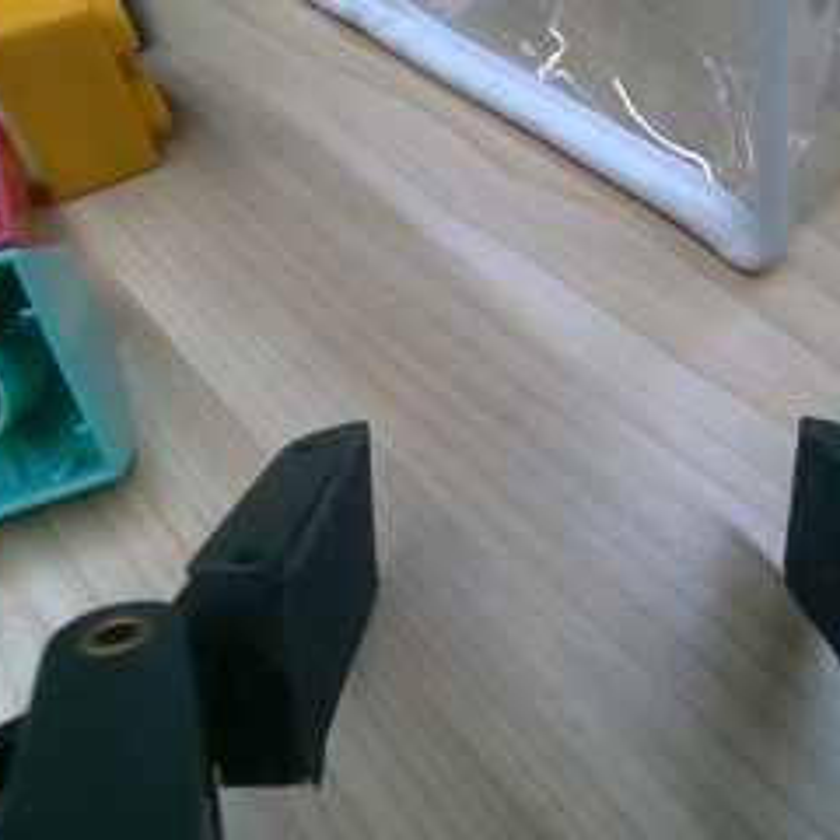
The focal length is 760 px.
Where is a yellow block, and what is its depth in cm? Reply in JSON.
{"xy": [50, 47], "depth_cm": 12.0}
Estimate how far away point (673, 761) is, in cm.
9.6
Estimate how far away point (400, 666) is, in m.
0.101
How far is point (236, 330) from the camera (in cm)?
12.7
